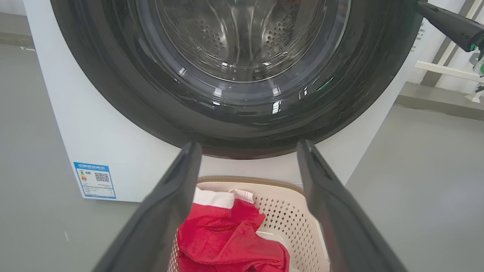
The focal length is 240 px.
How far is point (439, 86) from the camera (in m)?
1.692
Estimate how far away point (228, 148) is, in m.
0.434
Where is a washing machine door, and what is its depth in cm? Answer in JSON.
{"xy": [375, 58], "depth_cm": 35.7}
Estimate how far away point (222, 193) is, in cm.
48.4
